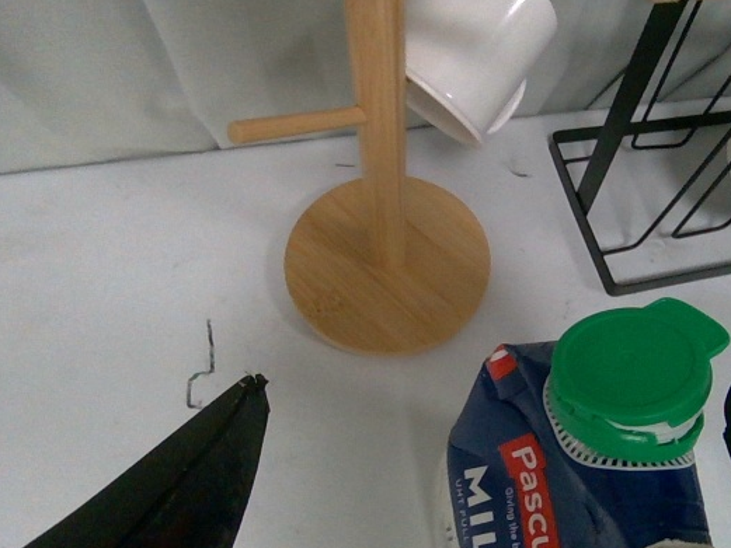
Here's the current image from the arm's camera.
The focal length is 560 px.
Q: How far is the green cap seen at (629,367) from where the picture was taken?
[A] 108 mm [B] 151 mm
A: [A]
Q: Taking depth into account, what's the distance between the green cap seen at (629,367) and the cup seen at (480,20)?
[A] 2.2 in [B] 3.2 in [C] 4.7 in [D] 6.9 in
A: [D]
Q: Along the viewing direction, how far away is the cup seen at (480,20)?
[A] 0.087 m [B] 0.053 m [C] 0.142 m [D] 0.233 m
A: [D]
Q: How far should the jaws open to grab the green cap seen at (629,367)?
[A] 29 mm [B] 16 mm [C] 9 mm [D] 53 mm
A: [A]
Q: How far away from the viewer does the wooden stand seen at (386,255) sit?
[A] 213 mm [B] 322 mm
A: [B]
